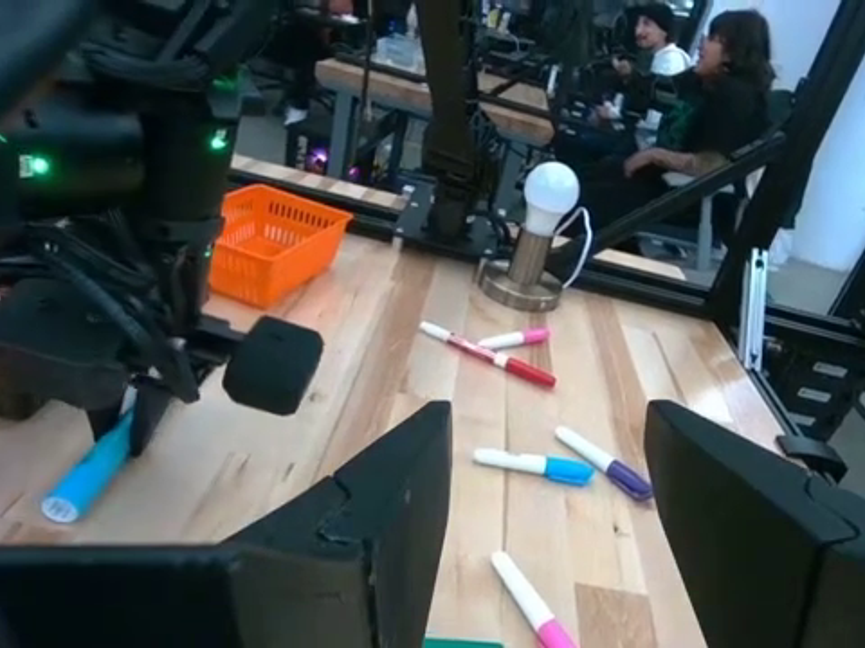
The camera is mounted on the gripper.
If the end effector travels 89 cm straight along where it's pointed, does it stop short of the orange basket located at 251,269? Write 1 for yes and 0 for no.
0
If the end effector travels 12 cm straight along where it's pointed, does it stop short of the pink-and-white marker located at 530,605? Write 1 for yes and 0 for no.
1
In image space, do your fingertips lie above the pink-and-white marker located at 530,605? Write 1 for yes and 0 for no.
1.
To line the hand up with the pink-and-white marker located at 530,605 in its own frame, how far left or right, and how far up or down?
It's 0.5 cm right and 19.0 cm down.
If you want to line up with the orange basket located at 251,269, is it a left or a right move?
Left for the orange basket located at 251,269.
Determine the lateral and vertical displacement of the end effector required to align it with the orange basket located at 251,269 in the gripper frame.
It's 21.9 cm left and 6.3 cm down in the gripper's frame.
